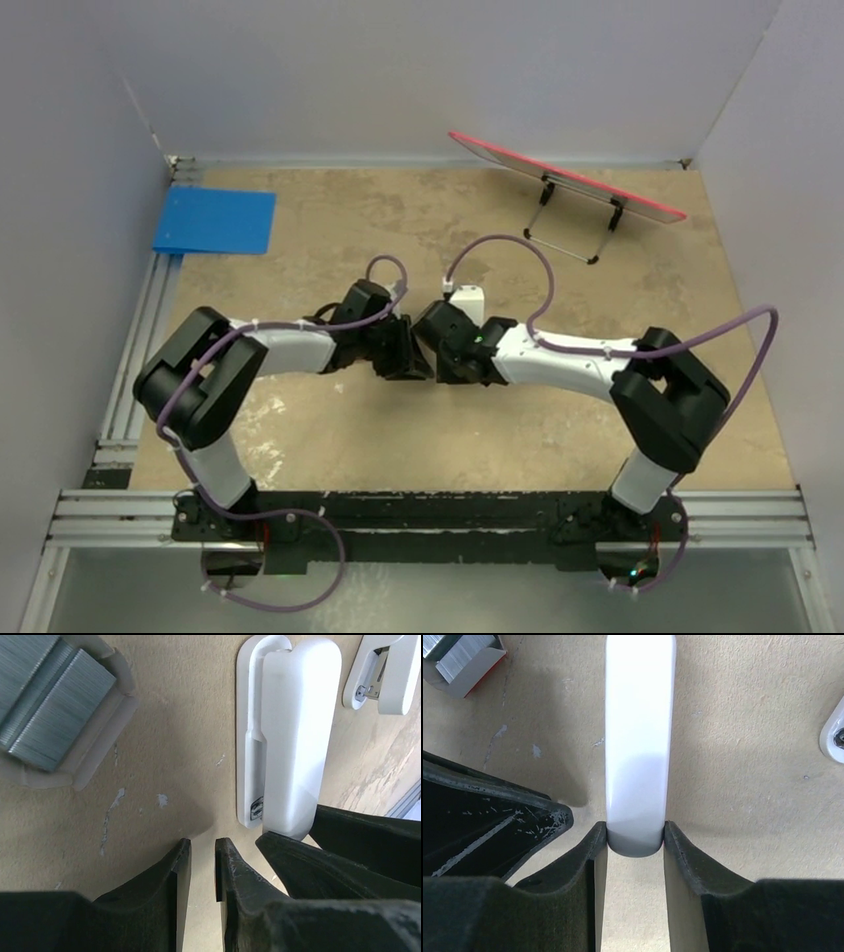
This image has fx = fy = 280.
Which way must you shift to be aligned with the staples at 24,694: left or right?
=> Left.
